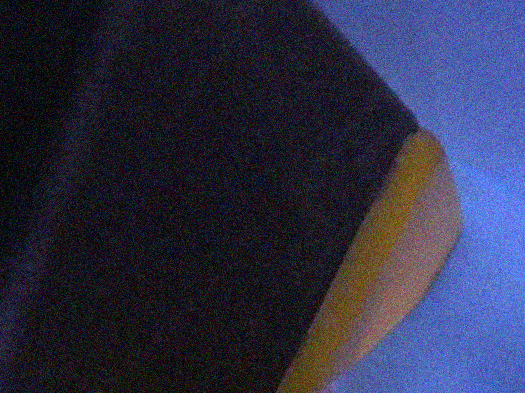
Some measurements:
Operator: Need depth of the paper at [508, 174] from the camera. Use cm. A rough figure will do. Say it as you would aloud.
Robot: Nine centimetres.
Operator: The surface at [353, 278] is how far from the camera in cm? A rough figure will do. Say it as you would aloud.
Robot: Six centimetres.
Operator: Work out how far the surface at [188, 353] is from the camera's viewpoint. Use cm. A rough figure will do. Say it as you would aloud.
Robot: Six centimetres.
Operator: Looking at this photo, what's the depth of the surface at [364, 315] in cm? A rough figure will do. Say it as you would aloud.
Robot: Seven centimetres.
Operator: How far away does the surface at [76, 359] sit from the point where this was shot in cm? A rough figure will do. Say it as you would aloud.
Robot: Six centimetres.
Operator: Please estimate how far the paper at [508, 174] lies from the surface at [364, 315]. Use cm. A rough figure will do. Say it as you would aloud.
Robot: Four centimetres.
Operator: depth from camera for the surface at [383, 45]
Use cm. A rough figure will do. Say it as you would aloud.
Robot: Ten centimetres.
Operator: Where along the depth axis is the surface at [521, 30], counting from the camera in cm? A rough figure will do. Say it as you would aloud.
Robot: Nine centimetres.
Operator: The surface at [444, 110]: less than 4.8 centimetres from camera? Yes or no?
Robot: No.
